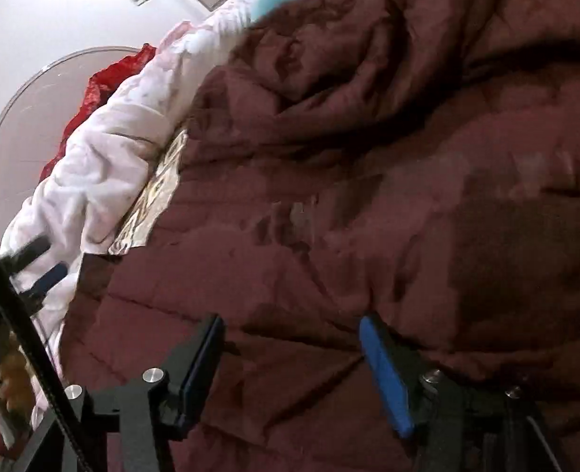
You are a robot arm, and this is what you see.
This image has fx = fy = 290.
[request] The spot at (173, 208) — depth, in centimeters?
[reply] 29.8 centimeters
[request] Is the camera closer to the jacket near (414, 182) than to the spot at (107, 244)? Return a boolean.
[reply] true
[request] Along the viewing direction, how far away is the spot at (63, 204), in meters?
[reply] 0.505 meters
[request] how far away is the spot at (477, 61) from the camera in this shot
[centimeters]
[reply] 11.8 centimeters
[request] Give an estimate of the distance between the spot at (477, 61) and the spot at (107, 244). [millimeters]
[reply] 690 millimeters
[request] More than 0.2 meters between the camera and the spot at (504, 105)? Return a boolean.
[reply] false
